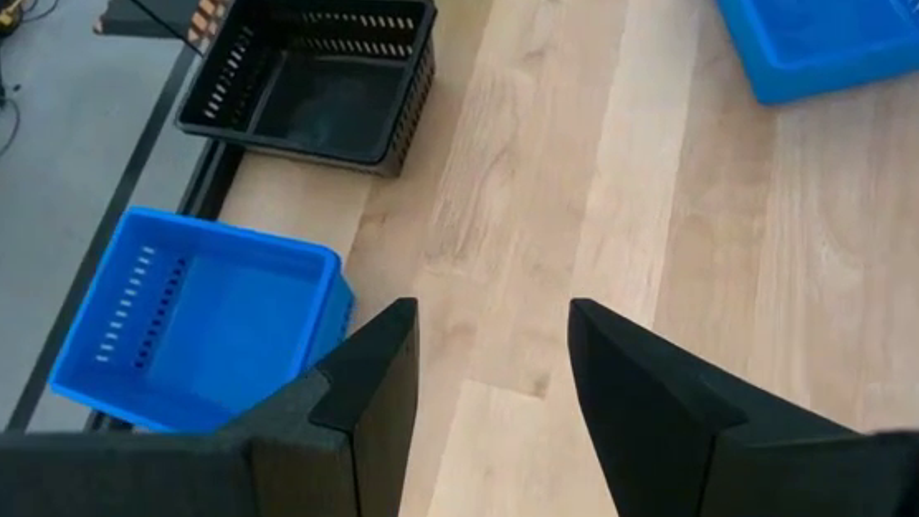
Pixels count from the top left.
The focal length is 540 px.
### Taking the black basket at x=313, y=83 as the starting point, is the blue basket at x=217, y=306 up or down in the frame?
down

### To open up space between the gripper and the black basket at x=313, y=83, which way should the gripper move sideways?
right

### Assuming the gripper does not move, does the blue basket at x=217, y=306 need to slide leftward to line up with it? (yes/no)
no

